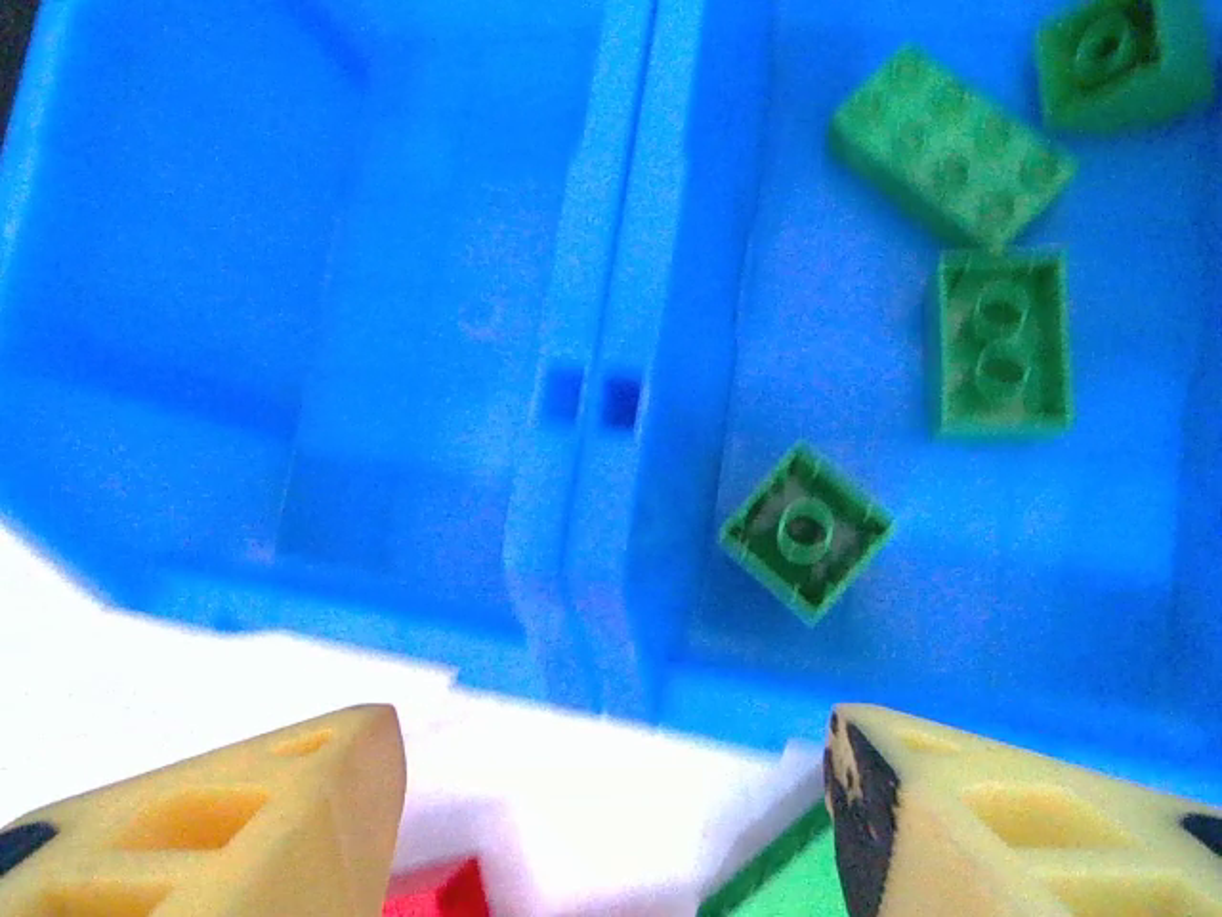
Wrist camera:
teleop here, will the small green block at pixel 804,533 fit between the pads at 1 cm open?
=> No
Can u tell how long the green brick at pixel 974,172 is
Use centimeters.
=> 6.2 cm
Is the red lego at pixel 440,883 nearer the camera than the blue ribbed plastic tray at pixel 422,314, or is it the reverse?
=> The red lego
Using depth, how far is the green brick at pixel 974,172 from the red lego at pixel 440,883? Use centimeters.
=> 25.5 cm
